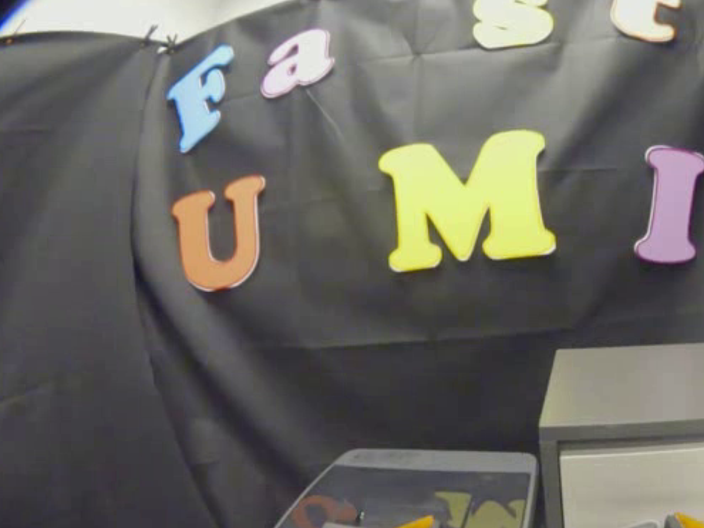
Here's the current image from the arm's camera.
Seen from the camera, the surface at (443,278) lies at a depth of 79.0 cm.
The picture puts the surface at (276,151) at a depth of 91.2 cm.
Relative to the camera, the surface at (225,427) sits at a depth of 102.5 cm.
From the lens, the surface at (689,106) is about 61.8 cm away.
